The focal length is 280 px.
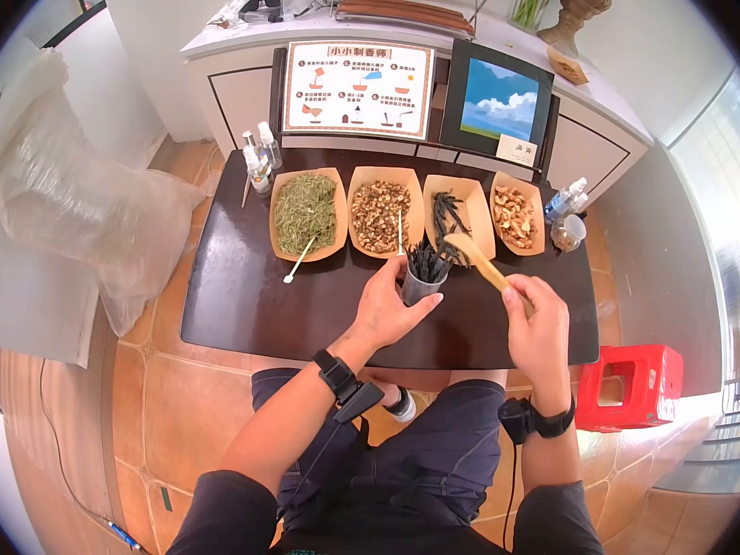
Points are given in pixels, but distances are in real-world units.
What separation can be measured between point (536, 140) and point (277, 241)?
57.9 centimetres

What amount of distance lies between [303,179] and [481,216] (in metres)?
0.313

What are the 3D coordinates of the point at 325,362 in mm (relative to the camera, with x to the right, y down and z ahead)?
(-56, 107, 342)

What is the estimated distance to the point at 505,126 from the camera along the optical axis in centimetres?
49.1

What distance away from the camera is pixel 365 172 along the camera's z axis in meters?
0.477

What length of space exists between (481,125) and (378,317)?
45.0 cm

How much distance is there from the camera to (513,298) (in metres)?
0.286

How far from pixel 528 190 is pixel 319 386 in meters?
0.521

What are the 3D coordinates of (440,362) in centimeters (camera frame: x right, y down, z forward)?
(14.2, 16.8, 53.7)

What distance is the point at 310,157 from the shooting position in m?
0.973

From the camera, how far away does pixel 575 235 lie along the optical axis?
0.433 meters

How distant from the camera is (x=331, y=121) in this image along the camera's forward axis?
0.508 meters

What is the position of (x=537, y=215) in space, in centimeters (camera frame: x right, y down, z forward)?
(32.8, -12.3, 47.6)

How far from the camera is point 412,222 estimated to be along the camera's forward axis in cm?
46.0

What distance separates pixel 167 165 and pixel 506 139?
5.123 ft

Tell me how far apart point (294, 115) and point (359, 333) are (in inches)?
17.60

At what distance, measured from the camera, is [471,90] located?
456mm

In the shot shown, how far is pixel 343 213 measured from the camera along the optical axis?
0.443 metres
